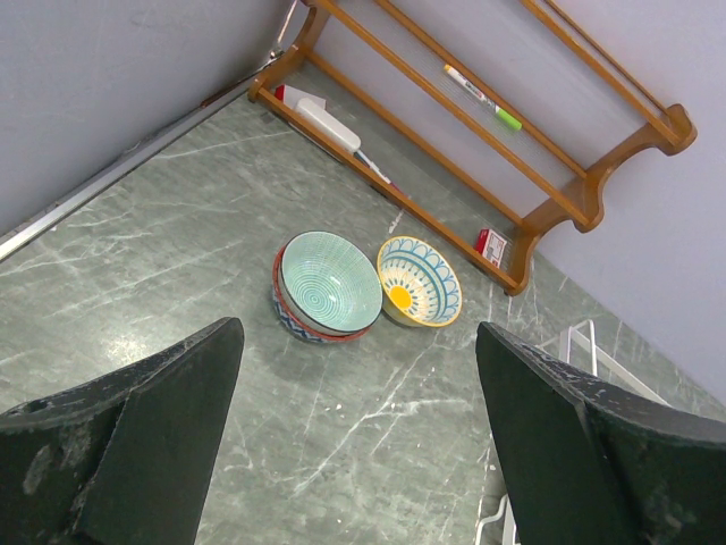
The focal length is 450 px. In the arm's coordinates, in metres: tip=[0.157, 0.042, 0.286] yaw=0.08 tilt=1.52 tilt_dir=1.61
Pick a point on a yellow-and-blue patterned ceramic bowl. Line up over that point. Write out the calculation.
Yellow-and-blue patterned ceramic bowl: pixel (420, 283)
Spot straight below the gripper: (172, 481)
Offset right in the image ≈ 0.240 m
Offset up in the image ≈ 0.264 m
Image right, in the arm's axes = (cos(yaw), sin(yaw)) = (cos(0.08), sin(0.08)) = (0.997, 0.080)
Image up, in the arm's axes = (-sin(yaw), cos(yaw)) = (-0.080, 0.997)
Move = offset right · image right + offset up · image up = 0.240 · (0.997, 0.080) + 0.264 · (-0.080, 0.997) = (0.218, 0.282) m
Goal = tip + move = (0.157, 0.042) + (0.218, 0.282) = (0.375, 0.324) m
Distance to move = √(0.218² + 0.282²) = 0.356 m
Lined up before the move (within 0.02 m)? 0.356 ≥ 0.02, so no
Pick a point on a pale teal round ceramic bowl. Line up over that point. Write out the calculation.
Pale teal round ceramic bowl: pixel (331, 281)
Spot straight below the gripper: (172, 481)
Offset right in the image ≈ 0.100 m
Offset up in the image ≈ 0.198 m
Image right, in the arm's axes = (cos(yaw), sin(yaw)) = (cos(0.08), sin(0.08)) = (0.997, 0.080)
Image up, in the arm's axes = (-sin(yaw), cos(yaw)) = (-0.080, 0.997)
Move = offset right · image right + offset up · image up = 0.100 · (0.997, 0.080) + 0.198 · (-0.080, 0.997) = (0.084, 0.205) m
Goal = tip + move = (0.157, 0.042) + (0.084, 0.205) = (0.241, 0.247) m
Distance to move = √(0.084² + 0.205²) = 0.222 m
Lined up before the move (within 0.02 m)? 0.222 ≥ 0.02, so no
